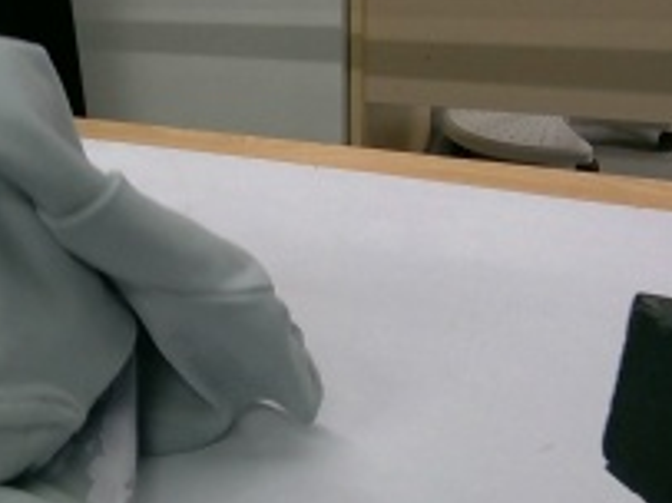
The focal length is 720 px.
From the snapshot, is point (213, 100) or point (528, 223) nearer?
point (528, 223)

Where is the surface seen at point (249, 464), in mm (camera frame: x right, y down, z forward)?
(-32, 79, 262)

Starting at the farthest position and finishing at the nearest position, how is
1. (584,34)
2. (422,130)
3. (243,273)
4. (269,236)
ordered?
(422,130) → (584,34) → (269,236) → (243,273)

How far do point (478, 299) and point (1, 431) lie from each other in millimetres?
238

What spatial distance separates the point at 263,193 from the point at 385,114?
52.60 inches

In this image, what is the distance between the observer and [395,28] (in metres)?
1.54

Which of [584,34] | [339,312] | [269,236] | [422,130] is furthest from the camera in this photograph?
[422,130]

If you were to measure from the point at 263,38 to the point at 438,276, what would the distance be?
136.4cm

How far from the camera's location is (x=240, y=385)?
25.4cm

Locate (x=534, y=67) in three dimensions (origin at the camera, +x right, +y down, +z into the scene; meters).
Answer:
(0.366, -0.349, 1.478)

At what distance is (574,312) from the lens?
0.35 m

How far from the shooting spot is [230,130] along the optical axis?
1.75 meters

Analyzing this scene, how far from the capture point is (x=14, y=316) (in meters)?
0.20

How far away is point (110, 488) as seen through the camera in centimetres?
21.8

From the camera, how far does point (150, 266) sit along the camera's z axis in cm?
21.4

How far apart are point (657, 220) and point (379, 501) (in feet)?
0.86

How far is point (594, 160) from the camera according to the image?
6.340ft

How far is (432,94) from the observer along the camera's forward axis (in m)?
1.58

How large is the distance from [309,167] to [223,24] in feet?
4.10

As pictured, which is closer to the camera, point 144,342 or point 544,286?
point 144,342

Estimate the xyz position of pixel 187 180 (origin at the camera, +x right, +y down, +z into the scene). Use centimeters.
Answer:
(-10.5, -5.0, 50.0)

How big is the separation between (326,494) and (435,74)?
139.2 centimetres

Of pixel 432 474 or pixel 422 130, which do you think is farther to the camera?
pixel 422 130
